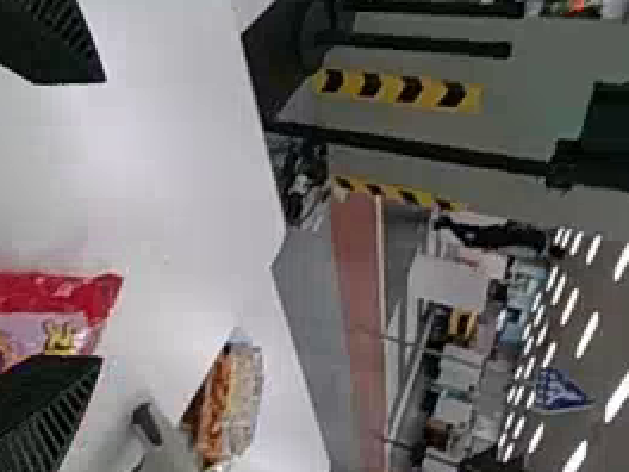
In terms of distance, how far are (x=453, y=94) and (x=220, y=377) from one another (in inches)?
75.78

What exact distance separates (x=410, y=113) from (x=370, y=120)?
0.21 m

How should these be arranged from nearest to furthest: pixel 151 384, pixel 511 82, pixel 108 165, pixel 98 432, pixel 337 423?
1. pixel 108 165
2. pixel 98 432
3. pixel 151 384
4. pixel 511 82
5. pixel 337 423

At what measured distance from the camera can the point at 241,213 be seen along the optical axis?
0.64 meters

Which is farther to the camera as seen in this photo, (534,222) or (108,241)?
(534,222)

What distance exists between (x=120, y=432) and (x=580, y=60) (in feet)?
8.31

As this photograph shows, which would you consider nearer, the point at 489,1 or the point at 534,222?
the point at 534,222

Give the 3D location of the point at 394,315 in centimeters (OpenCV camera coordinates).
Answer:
(95.1, 95.9, 631.8)

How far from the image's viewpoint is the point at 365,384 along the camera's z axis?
5656 millimetres

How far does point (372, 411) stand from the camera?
6.40 meters

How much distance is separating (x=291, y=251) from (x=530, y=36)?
162.0 cm

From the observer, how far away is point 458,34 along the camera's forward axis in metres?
2.87

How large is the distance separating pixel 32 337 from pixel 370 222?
12.938 ft

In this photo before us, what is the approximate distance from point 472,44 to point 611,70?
2.286ft

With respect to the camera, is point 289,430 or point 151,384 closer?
point 151,384

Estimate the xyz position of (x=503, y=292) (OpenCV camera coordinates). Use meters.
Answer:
(4.696, 1.389, 13.148)

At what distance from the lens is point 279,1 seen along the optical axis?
82.15 inches

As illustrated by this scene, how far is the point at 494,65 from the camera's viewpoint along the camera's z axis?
2421 millimetres

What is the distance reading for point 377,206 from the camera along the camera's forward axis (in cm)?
424.9

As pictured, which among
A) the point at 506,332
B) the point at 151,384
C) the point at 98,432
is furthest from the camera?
the point at 506,332

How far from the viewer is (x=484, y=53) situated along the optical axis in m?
2.09

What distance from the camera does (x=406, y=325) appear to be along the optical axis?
710.1 centimetres

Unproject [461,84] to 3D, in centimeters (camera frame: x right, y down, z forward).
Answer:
(63.5, -66.1, 225.9)
